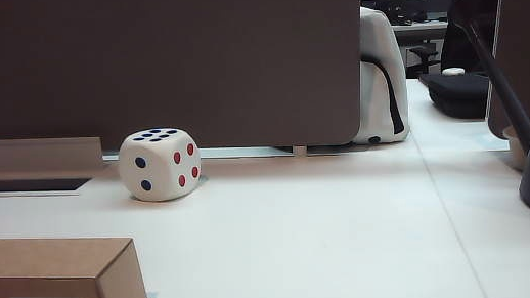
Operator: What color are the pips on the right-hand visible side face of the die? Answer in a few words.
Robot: They are red.
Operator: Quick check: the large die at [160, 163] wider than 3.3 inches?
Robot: Yep.
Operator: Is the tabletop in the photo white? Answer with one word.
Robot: Yes
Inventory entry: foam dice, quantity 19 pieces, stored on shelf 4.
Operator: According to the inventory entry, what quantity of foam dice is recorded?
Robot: The recorded quantity of foam dice is 19 pieces.
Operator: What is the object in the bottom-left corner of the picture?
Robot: It is a brown cardboard-colored box.
